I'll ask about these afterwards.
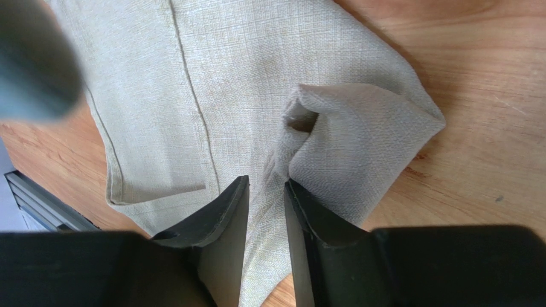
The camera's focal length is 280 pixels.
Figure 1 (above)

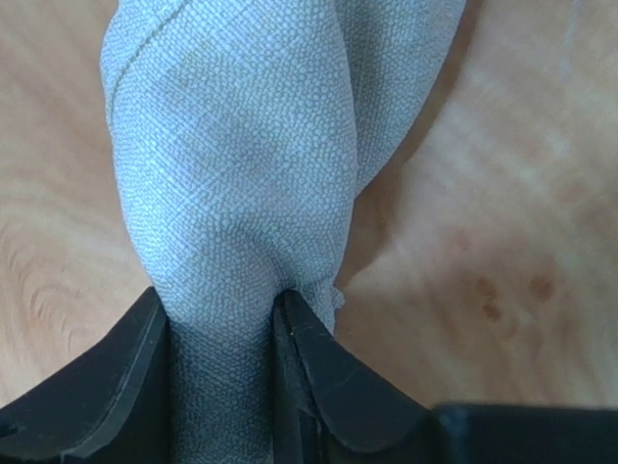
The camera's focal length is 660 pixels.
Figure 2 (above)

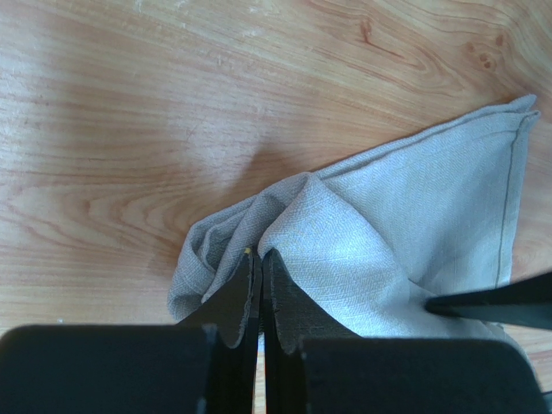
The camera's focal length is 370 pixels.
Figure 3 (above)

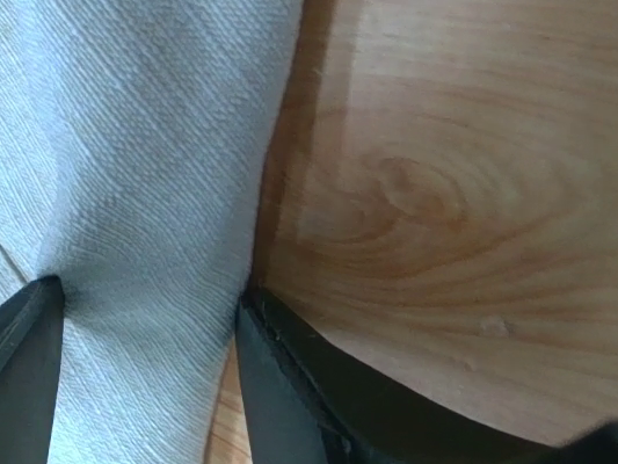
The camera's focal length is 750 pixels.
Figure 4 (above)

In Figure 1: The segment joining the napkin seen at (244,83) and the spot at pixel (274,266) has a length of 4.5in.
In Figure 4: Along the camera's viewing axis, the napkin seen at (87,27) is 4.9in out.
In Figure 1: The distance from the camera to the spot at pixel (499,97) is 3.8in.
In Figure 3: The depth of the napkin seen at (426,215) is 8.1in.
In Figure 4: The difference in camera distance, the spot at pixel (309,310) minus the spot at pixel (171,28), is 1.0in.
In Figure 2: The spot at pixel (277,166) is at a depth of 4.7in.
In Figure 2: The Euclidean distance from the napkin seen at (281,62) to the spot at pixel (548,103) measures 2.5in.
